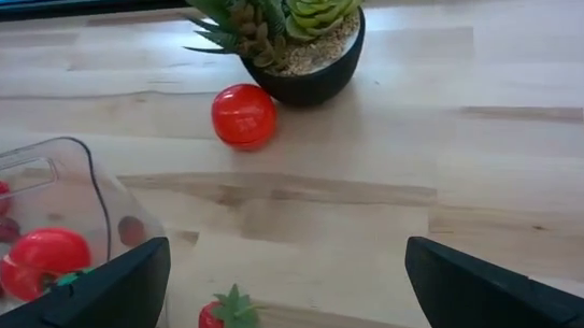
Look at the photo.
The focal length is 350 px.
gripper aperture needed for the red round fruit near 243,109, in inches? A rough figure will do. 2 inches
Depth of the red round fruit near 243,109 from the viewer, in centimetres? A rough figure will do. 28 centimetres
